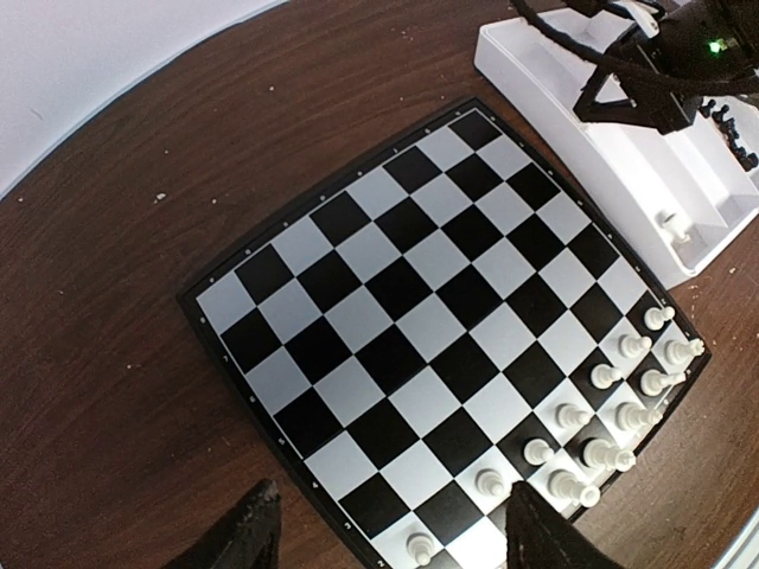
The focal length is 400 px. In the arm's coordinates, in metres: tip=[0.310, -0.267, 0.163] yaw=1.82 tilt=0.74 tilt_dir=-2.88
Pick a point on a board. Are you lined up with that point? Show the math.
Board: pixel (404, 326)
Going straight down, the gripper lands at: (396, 458)
Gap right in the image ≈ 0.005 m
Gap up in the image ≈ 0.080 m
Image right, in the arm's axes = (cos(yaw), sin(yaw)) = (cos(1.82), sin(1.82)) = (-0.247, 0.969)
Image up, in the arm's axes = (-sin(yaw), cos(yaw)) = (-0.969, -0.247)
Move = gap right × image right + gap up × image up = 0.005 × (-0.247, 0.969) + 0.080 × (-0.969, -0.247) = (-0.079, -0.015) m
Target = tip + move = (0.310, -0.267) + (-0.079, -0.015) = (0.231, -0.282) m
Distance to move = √((-0.079)² + (-0.015)²) = 0.080 m
Lined up (within 0.02 m)? 0.080 ≥ 0.02, so no
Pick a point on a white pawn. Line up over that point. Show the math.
White pawn: pixel (565, 485)
Going straight down, the gripper lands at: (396, 458)
Gap right in the image ≈ 0.103 m
Gap up in the image ≈ -0.021 m
Image right, in the arm's axes = (cos(yaw), sin(yaw)) = (cos(1.82), sin(1.82)) = (-0.247, 0.969)
Image up, in the arm's axes = (-sin(yaw), cos(yaw)) = (-0.969, -0.247)
Move = gap right × image right + gap up × image up = 0.103 × (-0.247, 0.969) + (-0.021) × (-0.969, -0.247) = (-0.005, 0.105) m
Target = tip + move = (0.310, -0.267) + (-0.005, 0.105) = (0.305, -0.162) m
Distance to move = √((-0.005)² + 0.105²) = 0.105 m
Lined up before the move (within 0.02 m)? 0.105 ≥ 0.02, so no
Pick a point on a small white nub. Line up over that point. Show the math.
Small white nub: pixel (539, 453)
Going straight down, the gripper lands at: (396, 458)
Gap right in the image ≈ 0.087 m
Gap up in the image ≈ 0.001 m
Image right, in the arm's axes = (cos(yaw), sin(yaw)) = (cos(1.82), sin(1.82)) = (-0.247, 0.969)
Image up, in the arm's axes = (-sin(yaw), cos(yaw)) = (-0.969, -0.247)
Move = gap right × image right + gap up × image up = 0.087 × (-0.247, 0.969) + 0.001 × (-0.969, -0.247) = (-0.022, 0.084) m
Target = tip + move = (0.310, -0.267) + (-0.022, 0.084) = (0.288, -0.183) m
Distance to move = √((-0.022)² + 0.084²) = 0.087 m
Lined up before the move (within 0.02 m)? 0.087 ≥ 0.02, so no
